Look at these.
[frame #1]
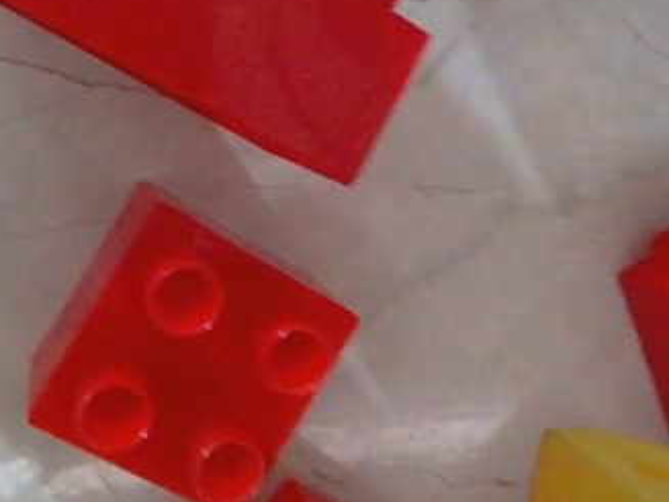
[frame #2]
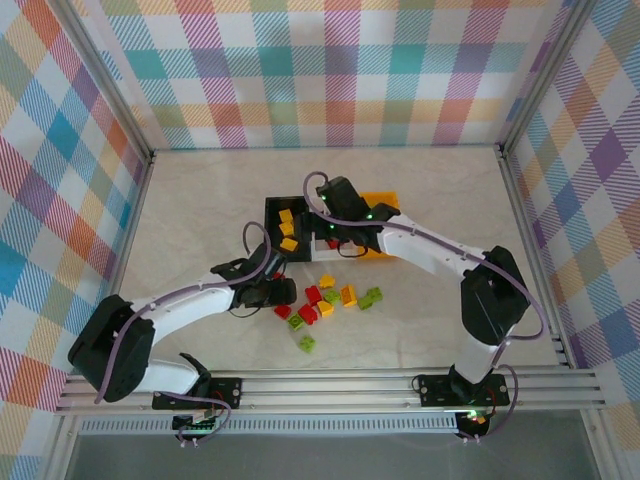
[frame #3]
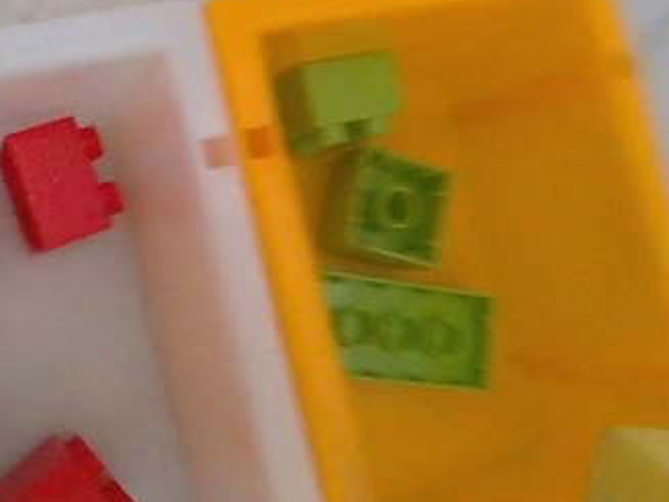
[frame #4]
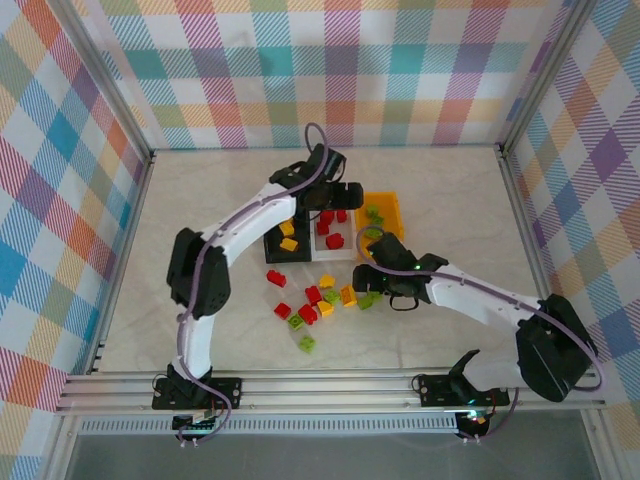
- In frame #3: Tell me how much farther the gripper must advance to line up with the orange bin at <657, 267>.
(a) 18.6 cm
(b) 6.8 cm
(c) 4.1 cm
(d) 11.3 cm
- (d)
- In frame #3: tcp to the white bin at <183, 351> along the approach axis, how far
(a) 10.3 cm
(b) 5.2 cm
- (a)
